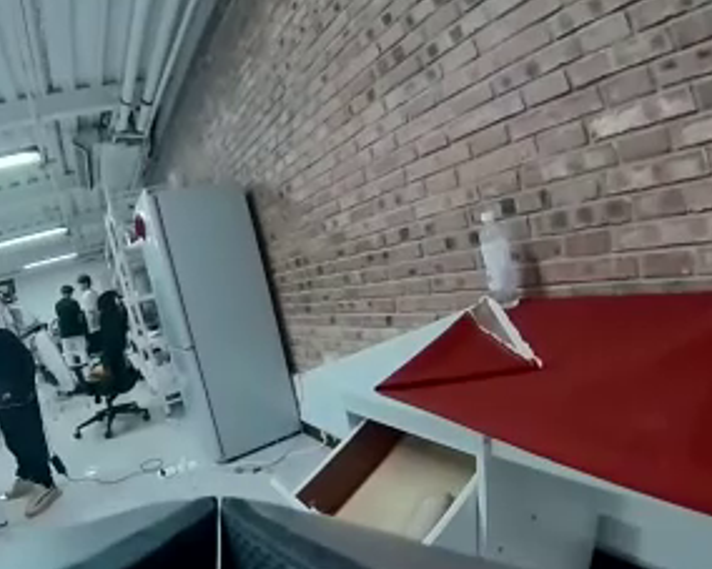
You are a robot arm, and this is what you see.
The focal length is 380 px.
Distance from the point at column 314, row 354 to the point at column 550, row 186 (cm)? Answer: roughly 136 cm
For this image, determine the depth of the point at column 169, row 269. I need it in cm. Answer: That's 170 cm.
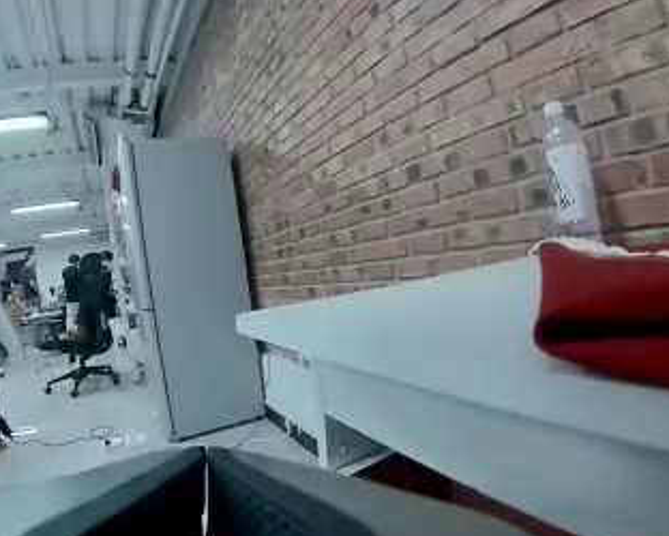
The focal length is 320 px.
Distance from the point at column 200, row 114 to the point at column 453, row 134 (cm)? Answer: roughly 186 cm
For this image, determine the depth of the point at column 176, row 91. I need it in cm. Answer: That's 238 cm.
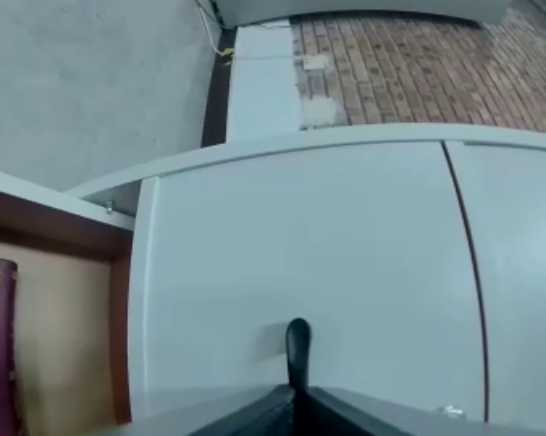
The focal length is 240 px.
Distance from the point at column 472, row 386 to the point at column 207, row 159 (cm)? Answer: roughly 19 cm
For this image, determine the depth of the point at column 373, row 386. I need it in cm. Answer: That's 10 cm.
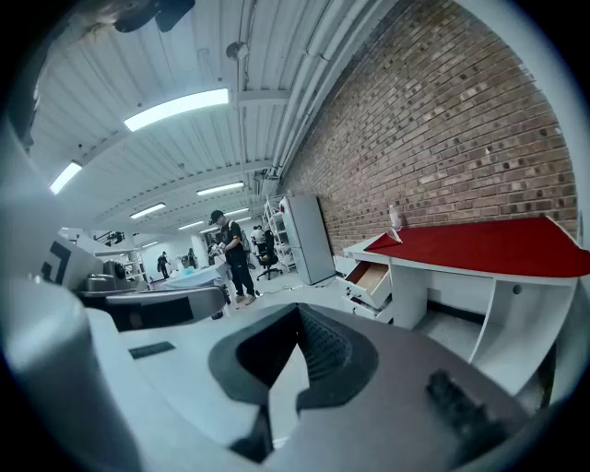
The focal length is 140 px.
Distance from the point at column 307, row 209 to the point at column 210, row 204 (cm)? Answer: roughly 391 cm
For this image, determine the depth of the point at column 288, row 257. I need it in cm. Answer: That's 354 cm.
